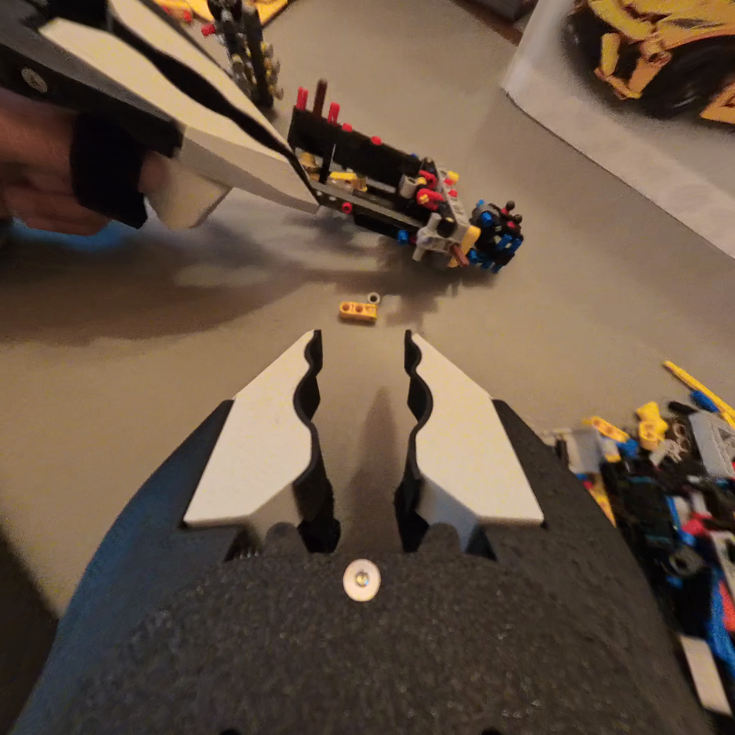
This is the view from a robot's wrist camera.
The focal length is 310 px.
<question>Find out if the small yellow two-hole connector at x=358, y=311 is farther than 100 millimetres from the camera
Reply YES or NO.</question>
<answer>YES</answer>
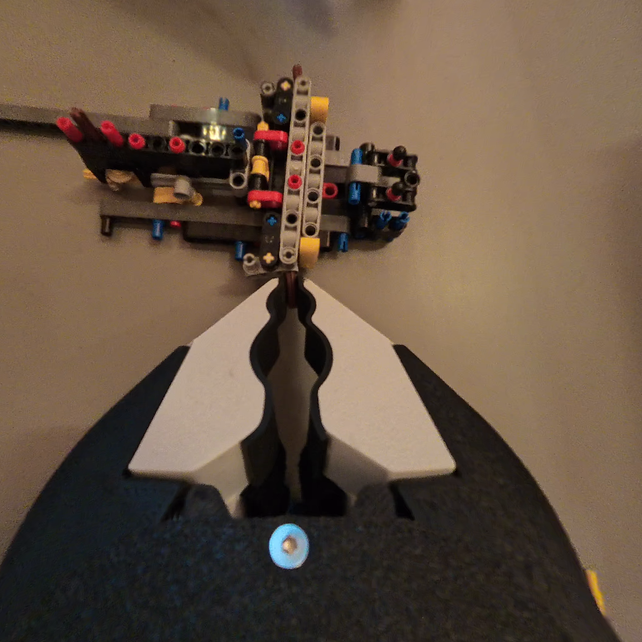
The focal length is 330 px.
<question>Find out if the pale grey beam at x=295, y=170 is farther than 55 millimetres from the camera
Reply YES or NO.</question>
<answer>YES</answer>
